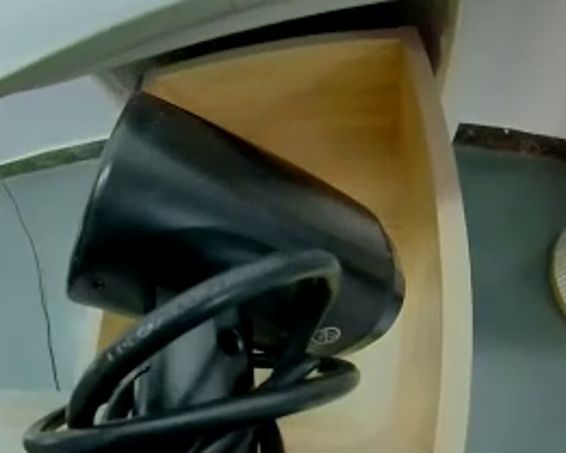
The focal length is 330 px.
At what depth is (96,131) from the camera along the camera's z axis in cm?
109.3

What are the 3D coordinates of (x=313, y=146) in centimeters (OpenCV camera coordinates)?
(3.1, -7.9, 33.7)

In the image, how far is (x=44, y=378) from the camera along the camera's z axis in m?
0.887

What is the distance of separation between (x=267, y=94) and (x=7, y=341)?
1406 millimetres

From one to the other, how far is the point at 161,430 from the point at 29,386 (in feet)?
4.372

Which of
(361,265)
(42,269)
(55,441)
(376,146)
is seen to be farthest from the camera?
(42,269)

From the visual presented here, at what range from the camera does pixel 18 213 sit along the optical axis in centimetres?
123.0

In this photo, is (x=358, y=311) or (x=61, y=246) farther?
(x=61, y=246)

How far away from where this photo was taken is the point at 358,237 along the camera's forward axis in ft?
0.409

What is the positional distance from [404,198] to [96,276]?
0.267 meters

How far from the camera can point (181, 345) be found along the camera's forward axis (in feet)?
0.277

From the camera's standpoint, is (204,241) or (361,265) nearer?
(204,241)

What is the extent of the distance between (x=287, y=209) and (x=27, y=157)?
162.1cm

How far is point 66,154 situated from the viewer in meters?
1.217

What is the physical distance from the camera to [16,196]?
1.282m

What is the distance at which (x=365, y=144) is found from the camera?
1.089 feet

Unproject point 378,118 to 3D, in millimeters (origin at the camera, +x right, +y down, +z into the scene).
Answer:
(92, -103, 324)

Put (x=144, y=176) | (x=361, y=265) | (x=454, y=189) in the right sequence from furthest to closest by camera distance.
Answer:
(x=454, y=189) > (x=361, y=265) > (x=144, y=176)

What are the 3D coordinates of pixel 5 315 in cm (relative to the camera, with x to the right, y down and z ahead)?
(-116.1, 33.8, 101.7)

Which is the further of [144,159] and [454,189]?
[454,189]

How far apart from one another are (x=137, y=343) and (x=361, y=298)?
0.277 ft

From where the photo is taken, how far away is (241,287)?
0.078 m

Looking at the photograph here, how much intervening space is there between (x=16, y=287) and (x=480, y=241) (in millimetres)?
1653
